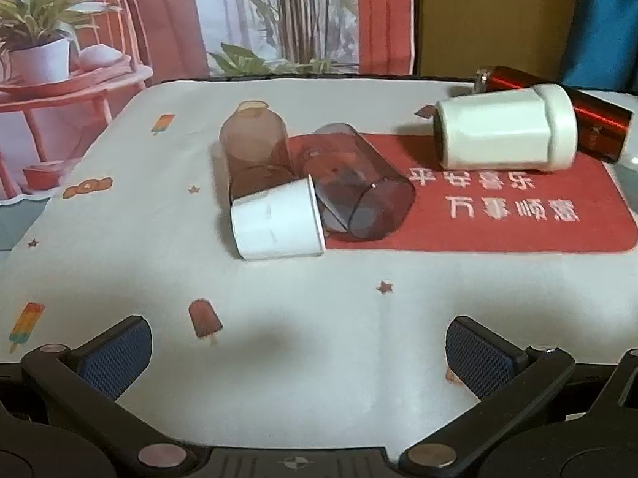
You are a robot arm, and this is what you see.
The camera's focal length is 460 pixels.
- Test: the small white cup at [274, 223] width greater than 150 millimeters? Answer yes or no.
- no
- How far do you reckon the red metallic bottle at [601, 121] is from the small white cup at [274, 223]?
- 377 millimeters
